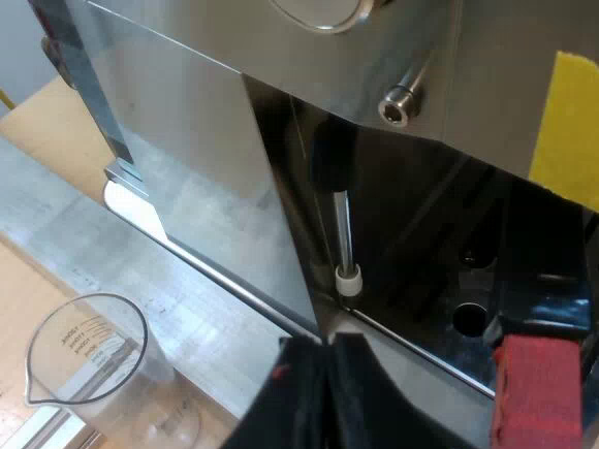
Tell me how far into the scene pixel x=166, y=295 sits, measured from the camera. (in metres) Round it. Estimated at 0.35 m.
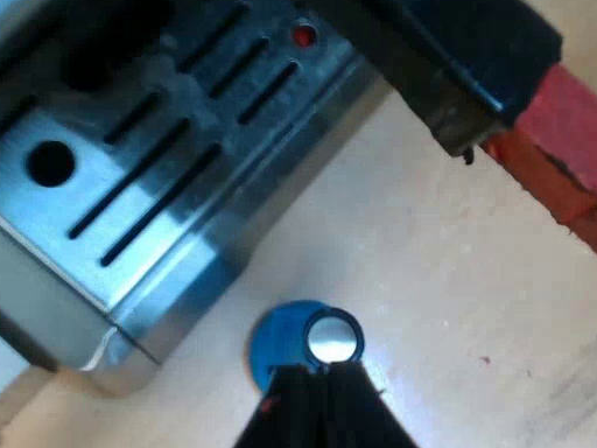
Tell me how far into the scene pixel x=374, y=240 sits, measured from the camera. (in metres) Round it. Estimated at 0.34 m.
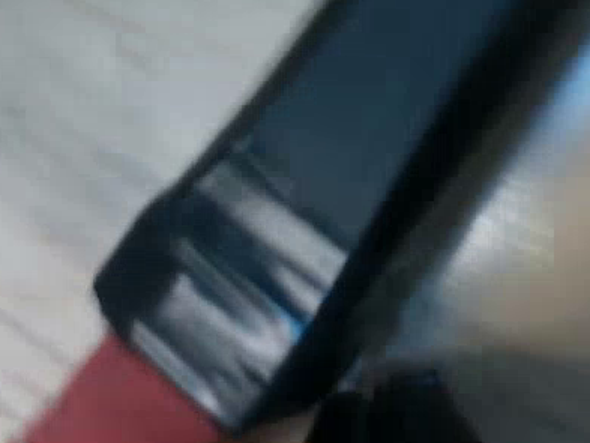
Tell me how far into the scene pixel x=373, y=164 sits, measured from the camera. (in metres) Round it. Estimated at 0.10 m.
